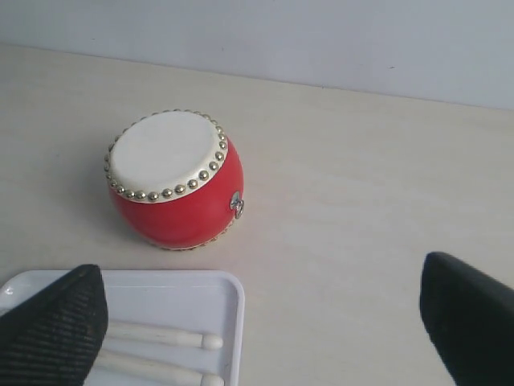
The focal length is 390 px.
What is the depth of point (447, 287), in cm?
10.5
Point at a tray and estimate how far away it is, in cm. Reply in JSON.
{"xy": [201, 301], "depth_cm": 39.4}
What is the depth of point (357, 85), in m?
0.576
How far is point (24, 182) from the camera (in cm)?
53.8
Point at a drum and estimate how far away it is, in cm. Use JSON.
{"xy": [173, 170], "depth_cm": 36.8}
